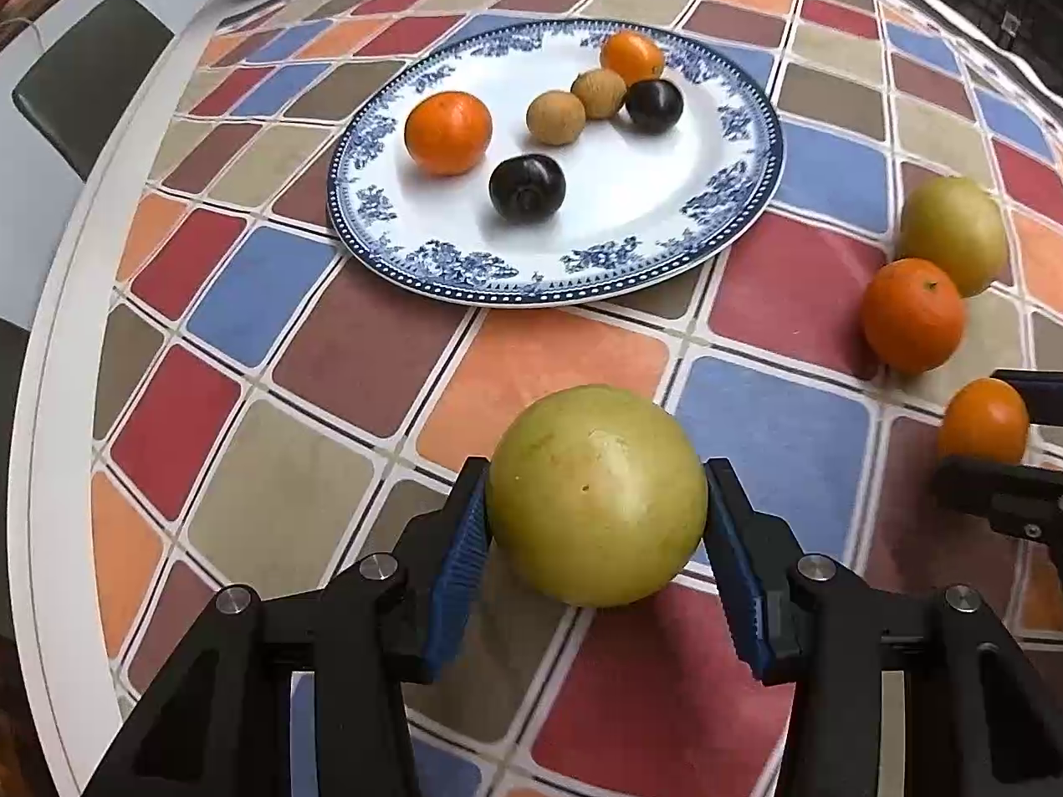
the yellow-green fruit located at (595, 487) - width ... 4.4 centimeters
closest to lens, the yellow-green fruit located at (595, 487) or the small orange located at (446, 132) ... the yellow-green fruit
